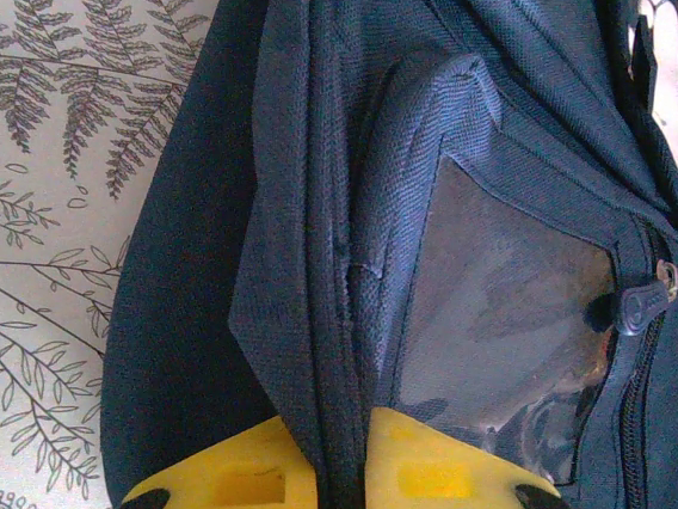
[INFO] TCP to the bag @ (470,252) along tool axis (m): 0.055
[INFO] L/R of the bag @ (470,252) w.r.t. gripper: right
